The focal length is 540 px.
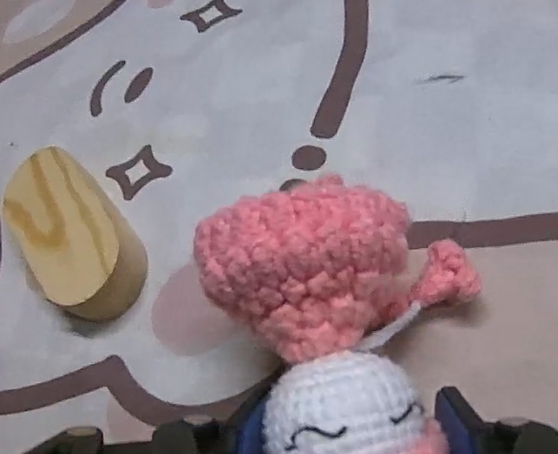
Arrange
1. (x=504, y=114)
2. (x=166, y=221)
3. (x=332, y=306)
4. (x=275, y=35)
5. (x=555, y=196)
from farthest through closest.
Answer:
(x=275, y=35)
(x=166, y=221)
(x=504, y=114)
(x=555, y=196)
(x=332, y=306)

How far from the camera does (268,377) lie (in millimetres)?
189

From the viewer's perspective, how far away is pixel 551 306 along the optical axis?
0.17 meters

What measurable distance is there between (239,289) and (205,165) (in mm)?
118

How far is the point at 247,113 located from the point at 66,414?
15.4 cm

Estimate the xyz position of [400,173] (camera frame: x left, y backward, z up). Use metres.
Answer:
(-0.048, -0.209, 0.022)

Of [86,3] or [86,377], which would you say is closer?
[86,377]

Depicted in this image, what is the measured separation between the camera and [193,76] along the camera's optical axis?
0.860 feet

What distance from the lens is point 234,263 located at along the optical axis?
0.13 metres

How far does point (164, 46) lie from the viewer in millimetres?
279

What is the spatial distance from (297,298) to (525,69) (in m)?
0.16

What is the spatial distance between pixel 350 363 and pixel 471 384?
0.07 metres

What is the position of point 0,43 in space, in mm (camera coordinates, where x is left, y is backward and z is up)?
(209, -344, 136)

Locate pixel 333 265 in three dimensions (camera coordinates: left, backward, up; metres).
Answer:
(-0.013, -0.124, -0.009)

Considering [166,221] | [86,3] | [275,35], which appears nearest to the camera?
[166,221]

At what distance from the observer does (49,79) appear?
30.1 centimetres

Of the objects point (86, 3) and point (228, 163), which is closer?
point (228, 163)

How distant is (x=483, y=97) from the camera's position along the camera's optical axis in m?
0.21

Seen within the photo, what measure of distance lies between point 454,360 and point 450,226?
0.05 metres

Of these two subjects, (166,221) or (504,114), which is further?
(166,221)

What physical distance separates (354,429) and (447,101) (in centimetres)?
15.7

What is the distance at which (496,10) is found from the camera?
0.23 m

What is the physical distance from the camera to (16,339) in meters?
0.23
